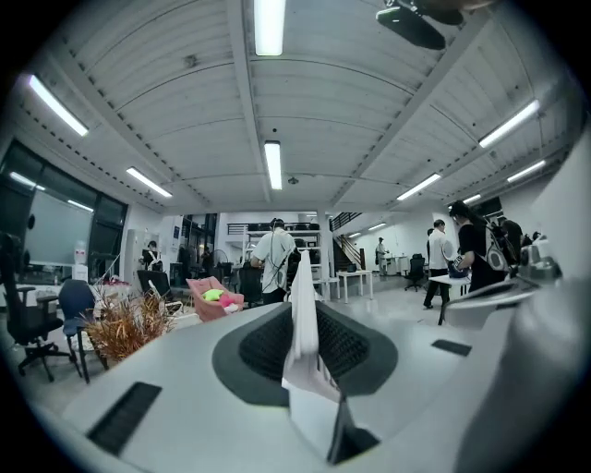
Operator: Looking at this photo, is the surface at x=238, y=203 farther from the camera than the surface at x=244, y=148? (yes/no)
Robot: Yes
Operator: The surface at x=259, y=191 and the surface at x=355, y=200: which of them is farther from the lens?
Robot: The surface at x=355, y=200
Operator: distance the surface at x=355, y=200 and the surface at x=259, y=191
[m] A rough figure will do.
Robot: 2.8 m
Operator: Give me the depth of the surface at x=268, y=205. [m] A rough figure will do.
Robot: 3.9 m
Operator: Which is closer to the camera if you compare the surface at x=287, y=191 and the surface at x=189, y=148?
Robot: The surface at x=189, y=148
Operator: distance the surface at x=244, y=148 and the surface at x=238, y=203
[m] A rough figure will do.
Robot: 2.1 m
